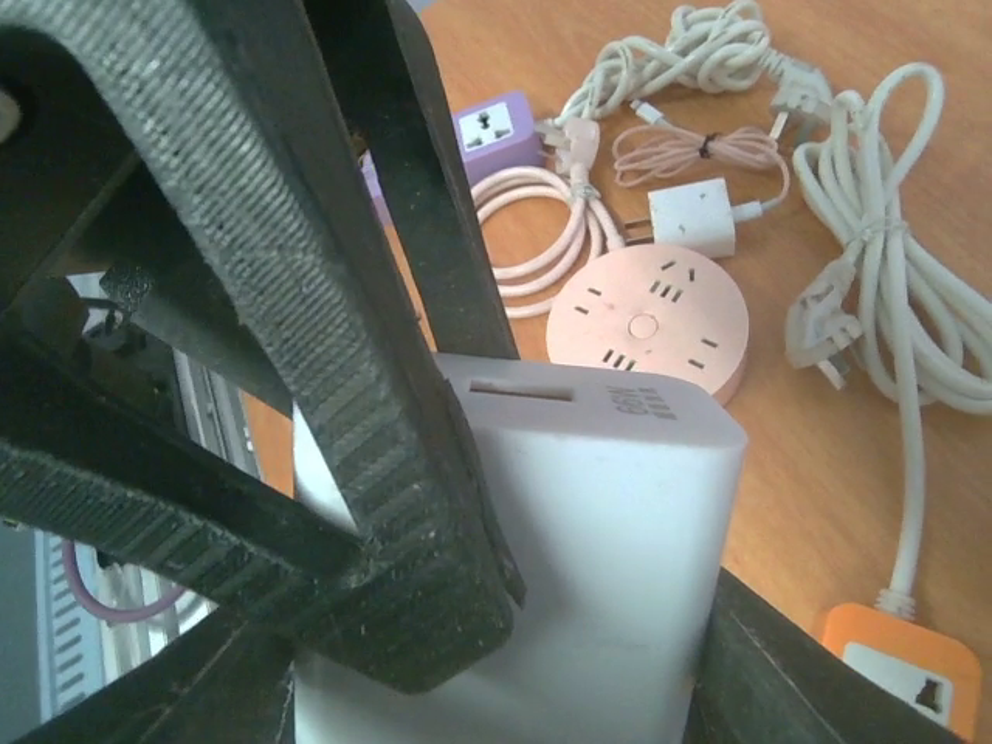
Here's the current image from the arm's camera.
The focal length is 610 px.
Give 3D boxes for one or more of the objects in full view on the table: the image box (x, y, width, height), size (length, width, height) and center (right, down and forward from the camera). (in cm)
white charger adapter: [648, 177, 115, 82]; [5.7, 4.1, 2.6]; [11.6, -7.9, 33.8] cm

